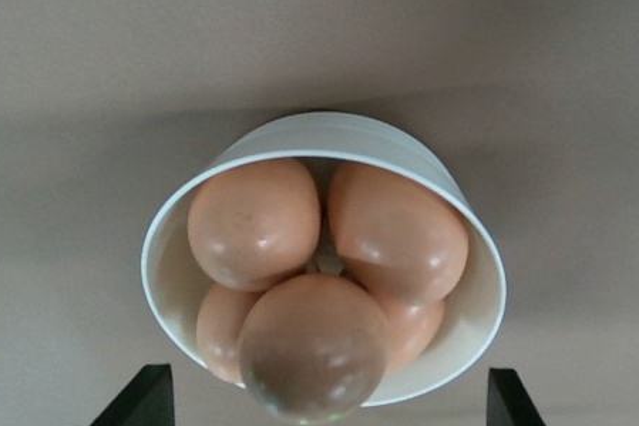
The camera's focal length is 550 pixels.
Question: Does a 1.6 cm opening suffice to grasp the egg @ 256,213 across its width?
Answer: No

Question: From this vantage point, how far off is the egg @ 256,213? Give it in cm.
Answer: About 16.1 cm

